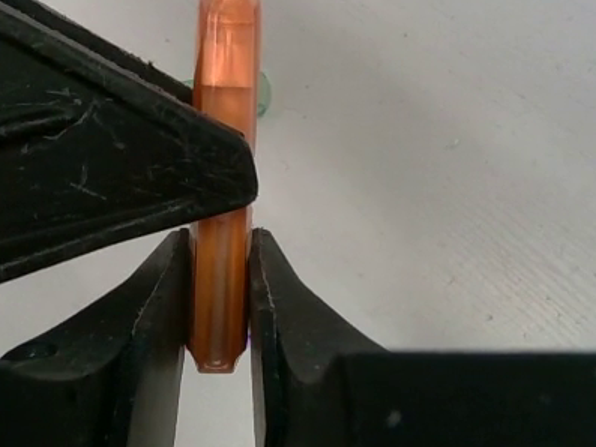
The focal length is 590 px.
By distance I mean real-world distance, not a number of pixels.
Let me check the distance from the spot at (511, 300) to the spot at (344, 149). Roughly 114 mm.
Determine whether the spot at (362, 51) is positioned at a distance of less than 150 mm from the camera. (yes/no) no
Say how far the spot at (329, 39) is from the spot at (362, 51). Looks like 22 mm.
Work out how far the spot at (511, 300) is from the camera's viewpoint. 294 mm or so.
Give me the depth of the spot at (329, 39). About 341 mm from the camera.
